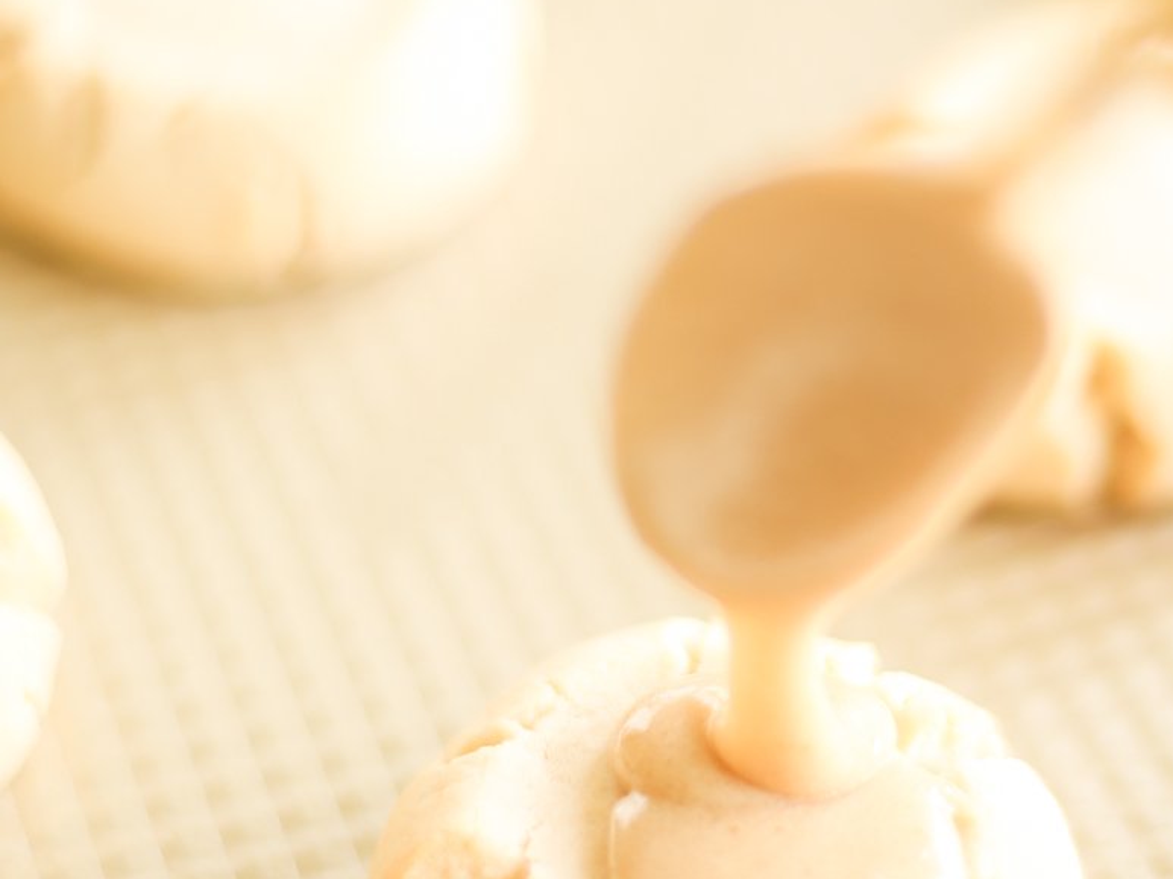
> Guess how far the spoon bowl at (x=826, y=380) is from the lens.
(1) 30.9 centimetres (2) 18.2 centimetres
1
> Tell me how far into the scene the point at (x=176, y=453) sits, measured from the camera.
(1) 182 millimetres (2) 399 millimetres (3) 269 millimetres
2
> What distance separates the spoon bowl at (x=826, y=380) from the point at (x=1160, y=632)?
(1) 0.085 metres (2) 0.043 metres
1
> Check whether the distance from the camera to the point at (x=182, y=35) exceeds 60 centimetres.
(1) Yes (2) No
2
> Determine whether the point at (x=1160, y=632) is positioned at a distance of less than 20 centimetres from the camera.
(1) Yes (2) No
2
